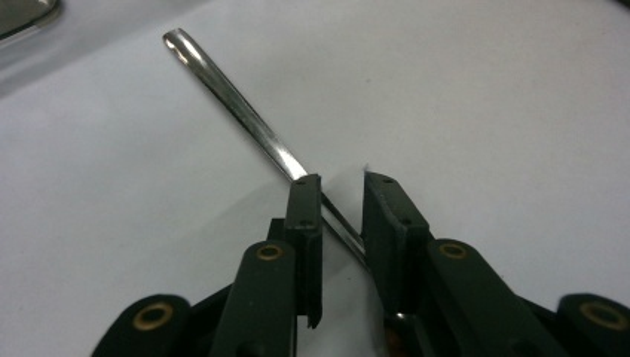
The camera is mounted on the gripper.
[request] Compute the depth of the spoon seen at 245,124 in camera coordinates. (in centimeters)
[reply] 12.5
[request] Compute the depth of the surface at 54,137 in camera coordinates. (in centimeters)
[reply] 12.2
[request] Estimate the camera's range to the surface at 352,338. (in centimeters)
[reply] 10.2
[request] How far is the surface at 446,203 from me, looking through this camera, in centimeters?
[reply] 11.7
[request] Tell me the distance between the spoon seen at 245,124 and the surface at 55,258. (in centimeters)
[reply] 7.9
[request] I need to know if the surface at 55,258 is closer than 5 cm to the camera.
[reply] No
